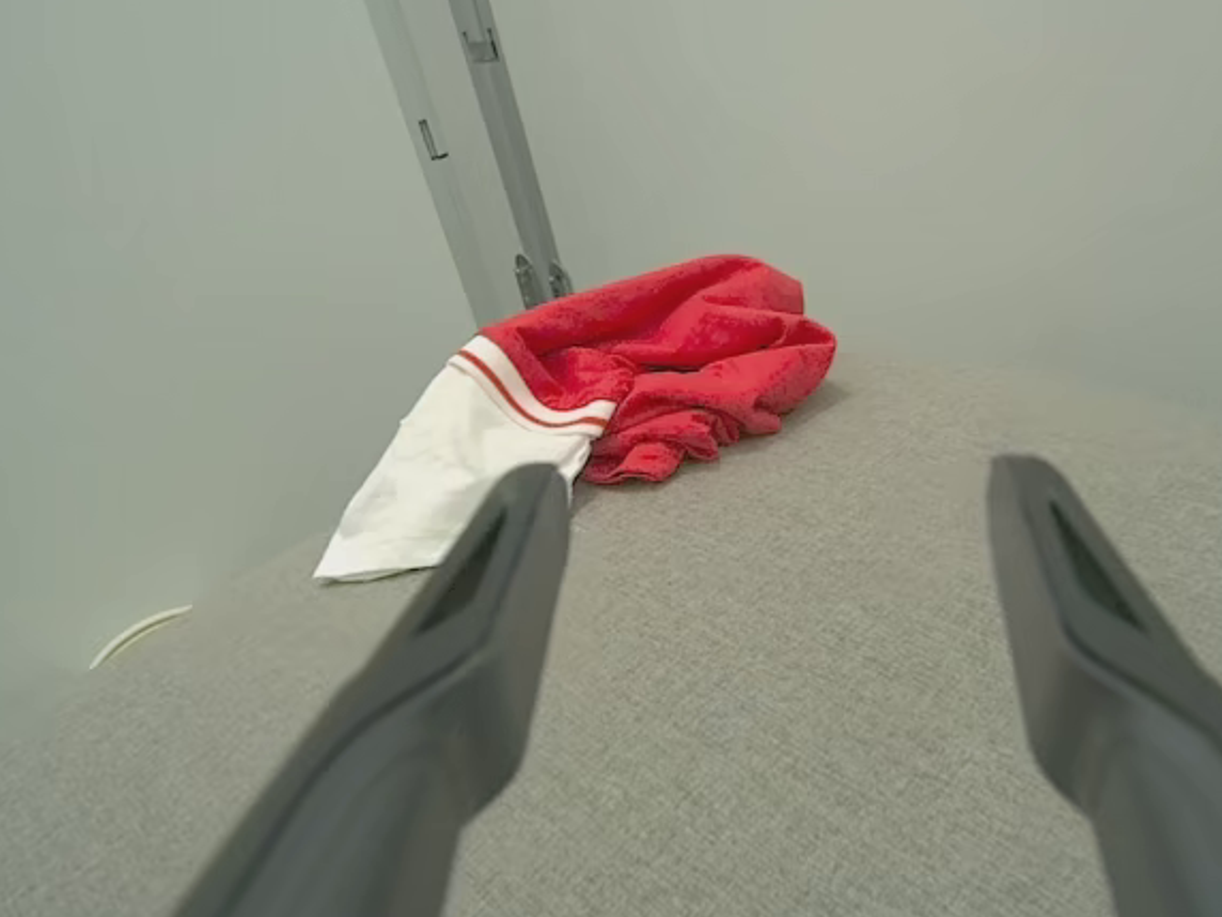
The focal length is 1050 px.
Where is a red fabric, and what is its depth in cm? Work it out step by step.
Position in the image: (686, 340)
Edges: (557, 410), (801, 312)
Span in pixels = sqrt((801 - 557)**2 + (410 - 312)**2) = 263 px
Actual span ~ 12.2 cm
Depth = focal length * actual span / span in pixels = 1050 * 12.2 / 263 = 48.7 cm
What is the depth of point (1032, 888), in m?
0.24
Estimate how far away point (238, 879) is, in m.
0.06
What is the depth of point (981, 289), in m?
0.85
